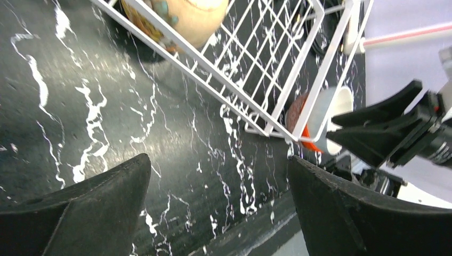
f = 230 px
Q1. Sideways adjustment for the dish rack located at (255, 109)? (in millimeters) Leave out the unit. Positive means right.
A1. 41

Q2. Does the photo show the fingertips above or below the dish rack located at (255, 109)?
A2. Below.

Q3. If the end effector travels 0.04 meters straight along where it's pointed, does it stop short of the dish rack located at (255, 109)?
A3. Yes.

